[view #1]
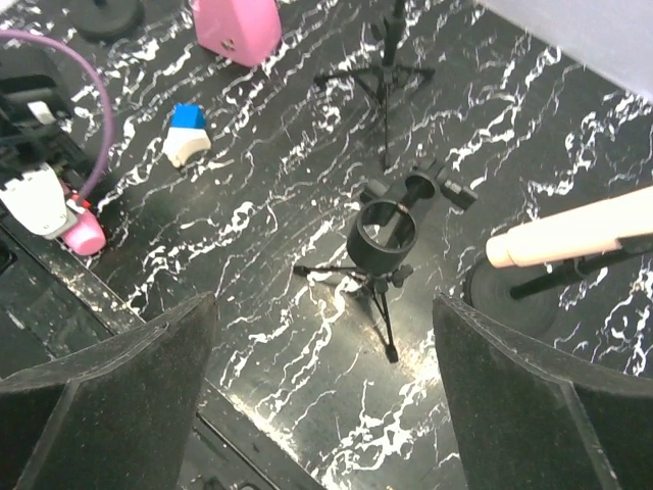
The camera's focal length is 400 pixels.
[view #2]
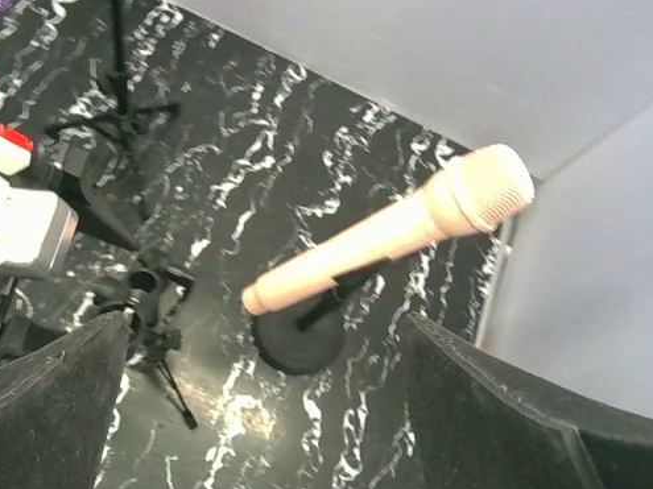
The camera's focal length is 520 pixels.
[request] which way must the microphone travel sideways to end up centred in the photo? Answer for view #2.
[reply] left
